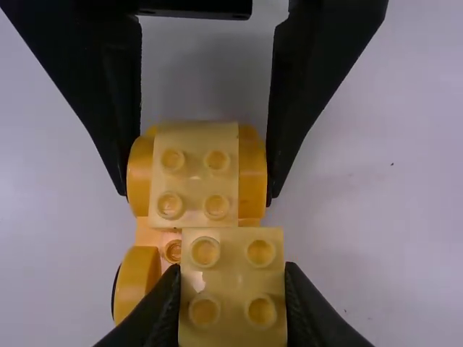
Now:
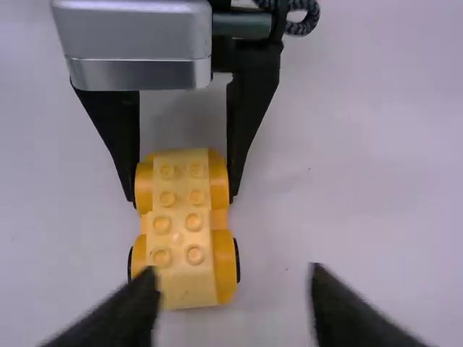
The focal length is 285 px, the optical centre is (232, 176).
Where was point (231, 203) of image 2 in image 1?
[267, 207]
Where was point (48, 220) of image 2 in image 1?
[17, 208]
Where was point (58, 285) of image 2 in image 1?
[25, 298]
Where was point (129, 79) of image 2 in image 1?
moved
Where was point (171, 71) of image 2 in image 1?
moved
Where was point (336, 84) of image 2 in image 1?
[444, 30]
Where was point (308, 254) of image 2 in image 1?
[373, 293]
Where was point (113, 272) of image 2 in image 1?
[95, 288]
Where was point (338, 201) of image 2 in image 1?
[427, 216]
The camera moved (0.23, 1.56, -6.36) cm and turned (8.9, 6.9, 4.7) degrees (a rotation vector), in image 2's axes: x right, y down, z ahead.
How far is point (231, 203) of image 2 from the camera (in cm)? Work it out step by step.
Match in image 1: (267, 207)
Lens distortion: small
With the camera's turn undone = (267, 207) rotated by (-8.9, -6.9, -4.7) degrees = (237, 251)
Shift in y = 251 - 203 = 48 px
Pixels from centre = 251 - 176 = 75 px
Depth = (focal length * move down - pixels from centre * move ahead) / shift = (285 * 1.56 - 75 * (-6.36)) / 48 = (444.6 - (-477)) / 48 = 921.6 / 48 = 19.2 cm
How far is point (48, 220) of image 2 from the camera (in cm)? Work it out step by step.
Match in image 1: (17, 208)
Lens distortion: small
With the camera's turn undone = (17, 208) rotated by (-8.9, -6.9, -4.7) degrees = (-47, 282)
Shift in x = -47 - 48 = -95 px
Pixels from centre = -47 - 232 = -279 px
Depth = (focal length * move right - pixels from centre * move ahead) / shift = (285 * 0.23 - (-279) * (-6.36)) / (-95) = (65.55 - 1774.44) / (-95) = -1708.89 / (-95) = 18.0 cm
